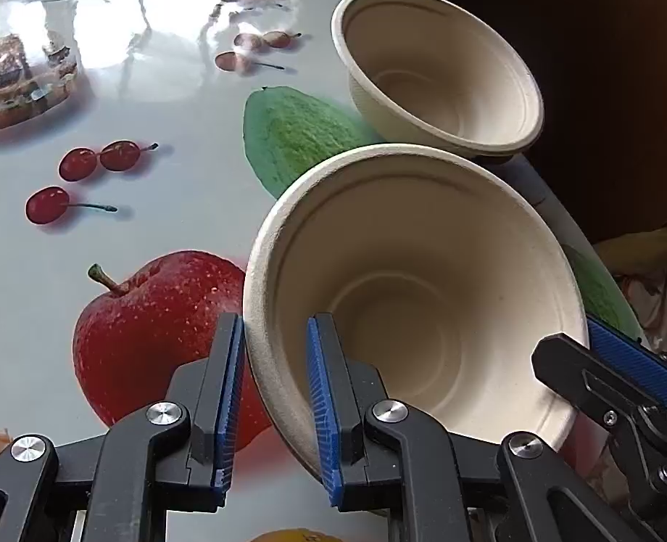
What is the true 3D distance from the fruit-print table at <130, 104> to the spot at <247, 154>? 6.8 centimetres.
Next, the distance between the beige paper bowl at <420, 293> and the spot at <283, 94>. 13.6 centimetres.
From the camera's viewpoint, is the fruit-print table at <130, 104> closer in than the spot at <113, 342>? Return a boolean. False
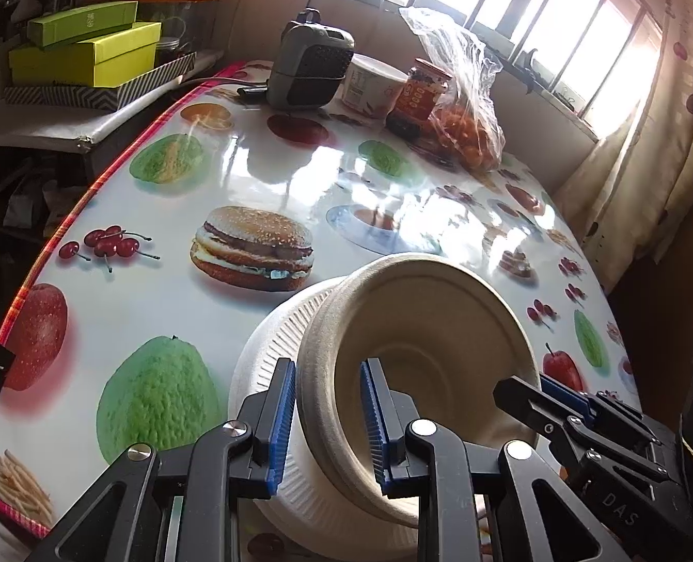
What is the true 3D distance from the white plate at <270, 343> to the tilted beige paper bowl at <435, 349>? 9.5 centimetres.
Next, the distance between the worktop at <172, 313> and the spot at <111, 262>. 6.5 centimetres.
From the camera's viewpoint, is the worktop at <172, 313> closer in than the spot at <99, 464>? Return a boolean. False
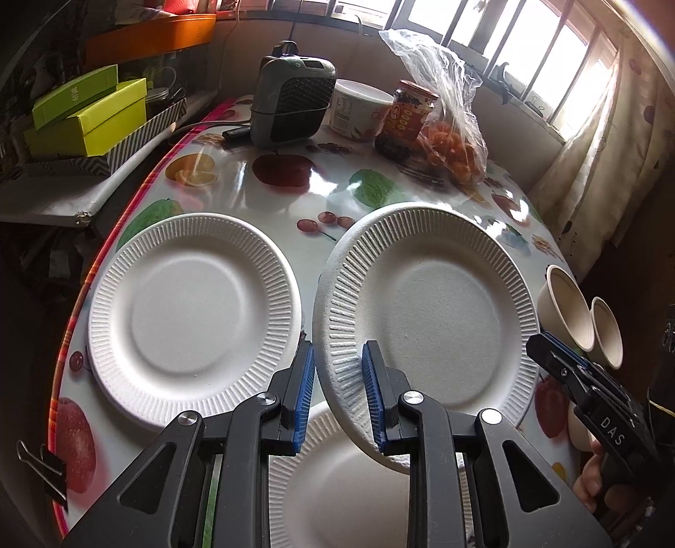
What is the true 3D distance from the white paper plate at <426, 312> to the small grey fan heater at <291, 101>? 28.5 centimetres.
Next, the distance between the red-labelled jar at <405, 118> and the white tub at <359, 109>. 7.7 centimetres.
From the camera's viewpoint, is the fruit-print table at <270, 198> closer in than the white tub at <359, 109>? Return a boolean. True
